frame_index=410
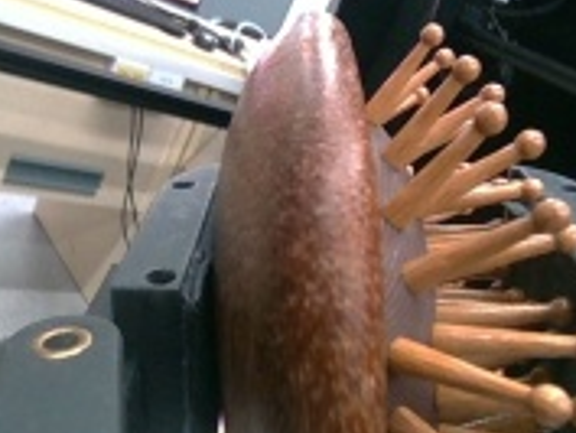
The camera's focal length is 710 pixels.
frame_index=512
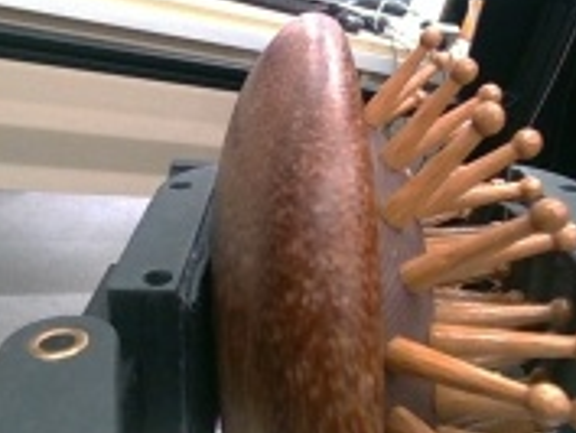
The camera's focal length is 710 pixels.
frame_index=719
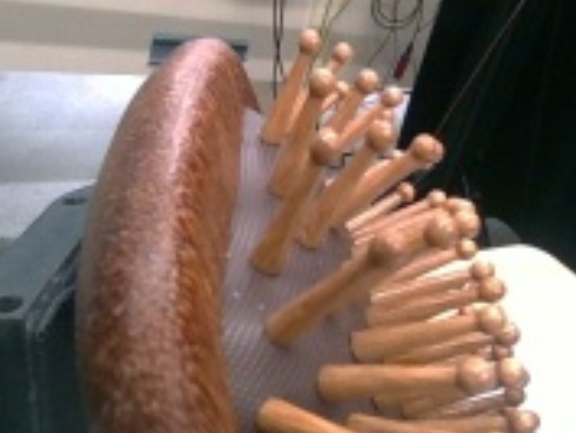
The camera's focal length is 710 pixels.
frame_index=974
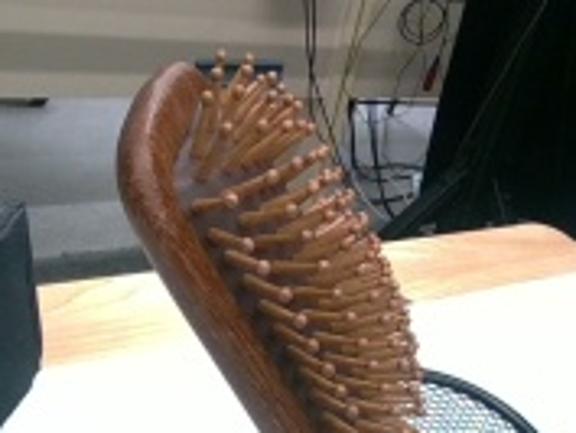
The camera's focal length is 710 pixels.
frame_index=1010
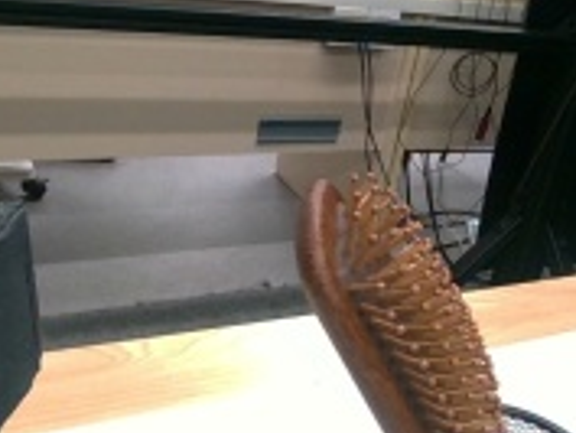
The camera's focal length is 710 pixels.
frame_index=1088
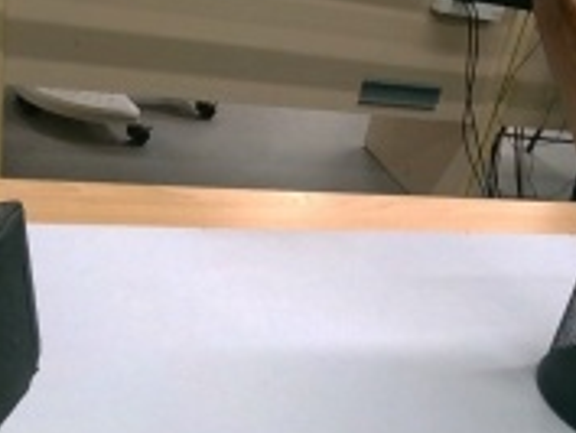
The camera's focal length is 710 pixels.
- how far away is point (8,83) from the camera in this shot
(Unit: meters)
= 1.41
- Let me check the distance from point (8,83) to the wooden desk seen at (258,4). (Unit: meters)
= 0.53
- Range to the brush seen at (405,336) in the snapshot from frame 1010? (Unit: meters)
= 0.23
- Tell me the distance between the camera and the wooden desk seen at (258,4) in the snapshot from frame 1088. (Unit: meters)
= 1.46
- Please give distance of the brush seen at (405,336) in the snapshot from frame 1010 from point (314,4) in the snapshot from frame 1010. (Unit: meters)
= 1.31
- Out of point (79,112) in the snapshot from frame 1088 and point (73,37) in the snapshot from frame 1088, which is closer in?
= point (73,37) in the snapshot from frame 1088
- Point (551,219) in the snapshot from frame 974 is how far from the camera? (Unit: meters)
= 1.63
